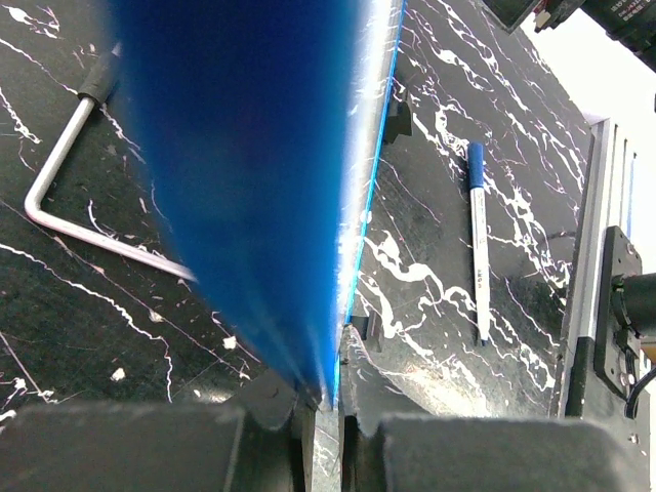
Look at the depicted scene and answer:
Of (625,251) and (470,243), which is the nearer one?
(470,243)

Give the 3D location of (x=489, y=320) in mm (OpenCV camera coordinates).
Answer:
(121, 53, 300)

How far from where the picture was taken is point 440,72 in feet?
1.051

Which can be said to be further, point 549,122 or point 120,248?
point 549,122

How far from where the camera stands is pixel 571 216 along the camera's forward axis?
1.329ft

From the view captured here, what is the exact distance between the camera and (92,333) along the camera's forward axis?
0.158 m

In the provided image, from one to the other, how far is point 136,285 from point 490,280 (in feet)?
0.821

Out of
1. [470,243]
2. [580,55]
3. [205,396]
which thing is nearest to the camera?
[205,396]

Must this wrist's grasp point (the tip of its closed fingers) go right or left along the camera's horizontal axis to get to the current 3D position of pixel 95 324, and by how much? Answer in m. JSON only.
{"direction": "left", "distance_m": 0.092}

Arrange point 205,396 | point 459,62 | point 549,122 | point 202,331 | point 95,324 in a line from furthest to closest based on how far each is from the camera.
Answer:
point 549,122 > point 459,62 > point 202,331 > point 95,324 > point 205,396

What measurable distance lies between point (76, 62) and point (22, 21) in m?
0.022

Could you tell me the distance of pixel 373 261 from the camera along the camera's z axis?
9.71 inches

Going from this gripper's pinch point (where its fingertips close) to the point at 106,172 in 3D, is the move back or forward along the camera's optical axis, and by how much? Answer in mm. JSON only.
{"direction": "forward", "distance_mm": 21}

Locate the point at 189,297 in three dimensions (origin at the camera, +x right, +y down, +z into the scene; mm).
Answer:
(-64, 22, 181)

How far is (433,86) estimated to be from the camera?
312 mm

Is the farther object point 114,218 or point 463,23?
point 463,23

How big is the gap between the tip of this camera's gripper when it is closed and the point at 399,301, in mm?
114

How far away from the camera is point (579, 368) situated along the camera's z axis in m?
0.354

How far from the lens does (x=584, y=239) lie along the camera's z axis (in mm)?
411

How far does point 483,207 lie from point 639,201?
0.339 metres

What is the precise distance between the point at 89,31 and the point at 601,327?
448mm

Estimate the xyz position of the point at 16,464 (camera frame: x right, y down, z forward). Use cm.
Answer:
(-2.3, 1.6, 2.9)

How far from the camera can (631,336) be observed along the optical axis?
38.0cm

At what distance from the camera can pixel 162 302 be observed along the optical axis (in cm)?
17.4

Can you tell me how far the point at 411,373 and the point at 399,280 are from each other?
6.97 inches

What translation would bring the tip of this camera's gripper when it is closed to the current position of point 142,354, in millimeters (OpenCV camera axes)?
(-76, 24, 17)

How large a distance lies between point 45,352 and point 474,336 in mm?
254
